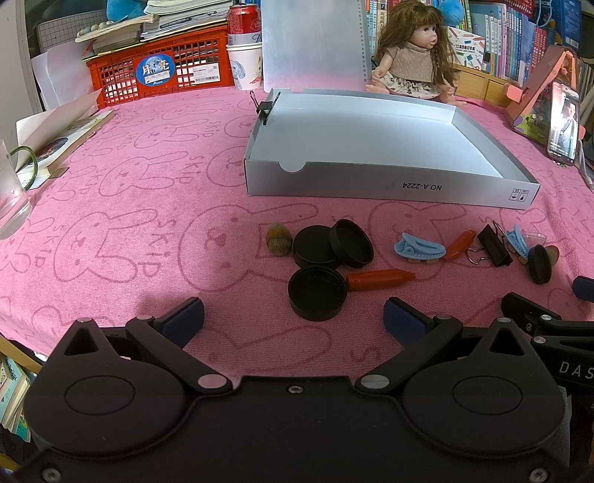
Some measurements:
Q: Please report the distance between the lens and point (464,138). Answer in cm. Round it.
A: 34 cm
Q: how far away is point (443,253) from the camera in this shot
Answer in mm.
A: 175 mm
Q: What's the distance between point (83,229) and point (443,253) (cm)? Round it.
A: 30 cm
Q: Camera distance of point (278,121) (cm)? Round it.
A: 34 cm
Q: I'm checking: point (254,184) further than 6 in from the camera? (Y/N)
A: Y
